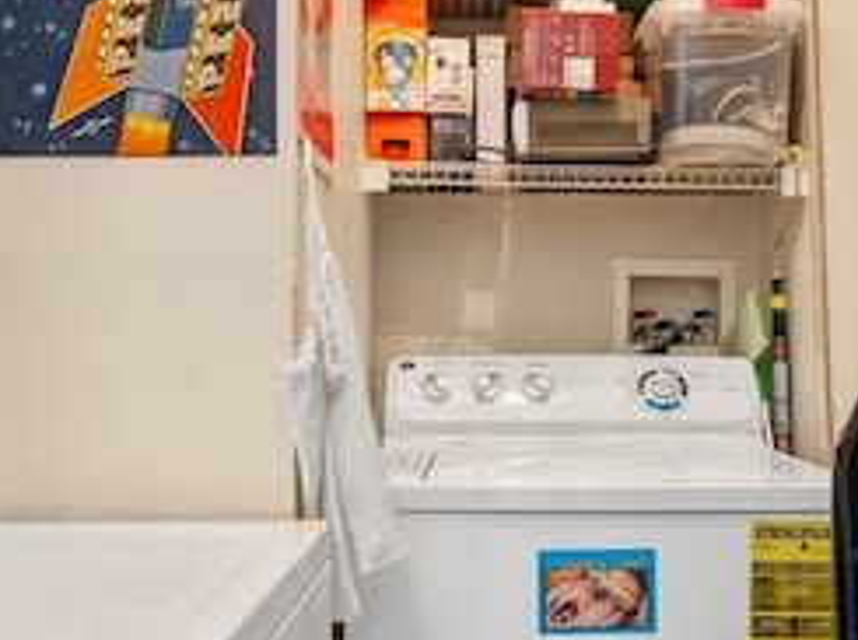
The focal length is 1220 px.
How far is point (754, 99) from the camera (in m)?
2.15
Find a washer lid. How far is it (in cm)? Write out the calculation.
Position in the image: (600, 473)
Opposite edges: (386, 470), (828, 477)
Apparent span = √((828 − 386)² + (477 − 470)²) = 442 px
Real span ≈ 64.9 cm
Depth = focal length × real span ÷ apparent span = 1220 × 64.9 ÷ 442 = 179.1 cm
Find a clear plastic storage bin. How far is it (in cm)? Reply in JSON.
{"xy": [723, 75], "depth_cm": 214.9}
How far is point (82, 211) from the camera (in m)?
1.53
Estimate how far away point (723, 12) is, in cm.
211.0
